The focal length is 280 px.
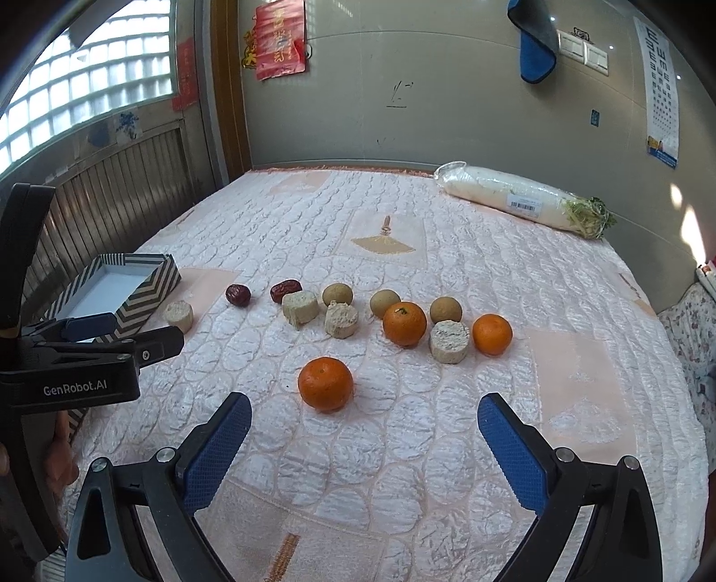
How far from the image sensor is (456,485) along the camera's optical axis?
132mm

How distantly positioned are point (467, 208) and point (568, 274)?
0.643 feet

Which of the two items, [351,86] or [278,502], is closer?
[278,502]

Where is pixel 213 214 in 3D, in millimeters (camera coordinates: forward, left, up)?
(426, 265, 188)

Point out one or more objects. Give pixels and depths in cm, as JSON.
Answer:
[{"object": "wrapped white radish", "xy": [524, 199], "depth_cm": 35.7}, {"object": "lone orange", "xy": [326, 383], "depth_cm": 15.9}]

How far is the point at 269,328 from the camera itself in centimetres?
22.5

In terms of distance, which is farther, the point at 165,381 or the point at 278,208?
the point at 278,208

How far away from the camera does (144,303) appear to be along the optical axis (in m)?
0.22

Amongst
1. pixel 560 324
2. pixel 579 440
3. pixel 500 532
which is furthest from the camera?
pixel 560 324

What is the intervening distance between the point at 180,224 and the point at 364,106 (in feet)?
1.80

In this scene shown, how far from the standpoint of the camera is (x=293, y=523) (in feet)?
0.39

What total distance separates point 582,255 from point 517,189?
148 millimetres

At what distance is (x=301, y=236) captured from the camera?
33.9 cm

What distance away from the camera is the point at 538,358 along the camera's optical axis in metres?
0.19

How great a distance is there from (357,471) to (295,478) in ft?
0.12

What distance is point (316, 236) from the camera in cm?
33.8

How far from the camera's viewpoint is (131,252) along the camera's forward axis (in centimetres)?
46.2

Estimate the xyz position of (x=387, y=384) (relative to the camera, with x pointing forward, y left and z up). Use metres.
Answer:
(0.185, -0.019, -0.046)
